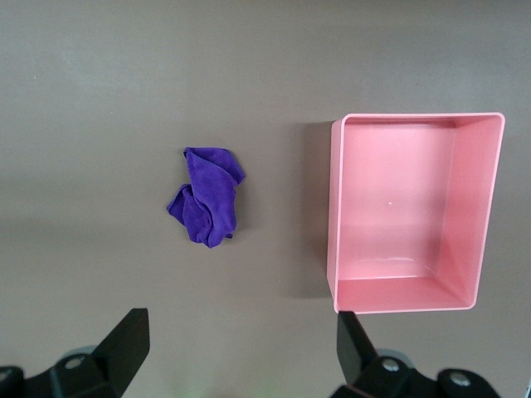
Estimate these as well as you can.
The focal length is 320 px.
[request] The purple cloth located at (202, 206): how far above or below the gripper axis, as the wrist camera sees it?
[reply] 0.7 cm up
[request] Is the purple cloth right of the gripper or left of it?
[reply] left
[request] Determine the axial distance between the fingertips and the purple cloth.
[reply] 36.3 cm
